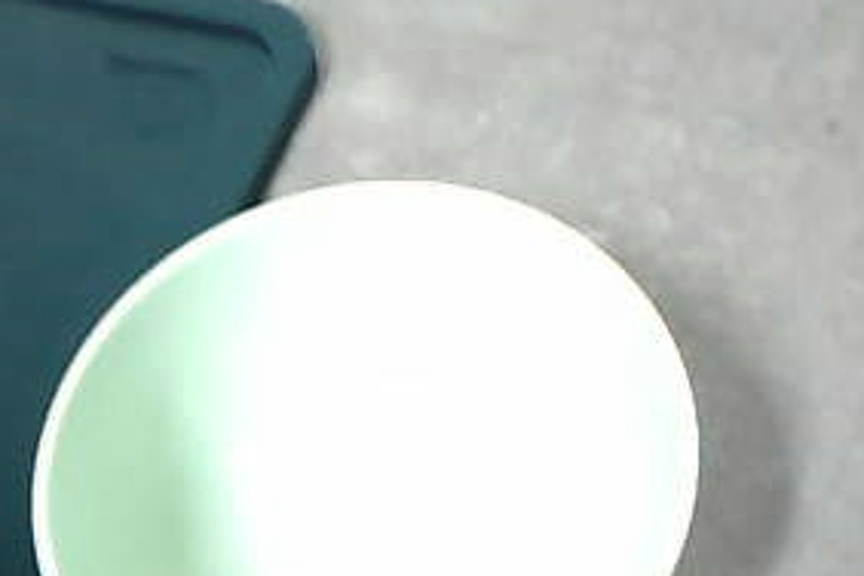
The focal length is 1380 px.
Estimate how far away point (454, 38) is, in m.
0.403
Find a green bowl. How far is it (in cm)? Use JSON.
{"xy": [369, 473], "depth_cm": 34.4}
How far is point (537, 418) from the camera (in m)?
0.341
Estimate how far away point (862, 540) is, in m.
0.312
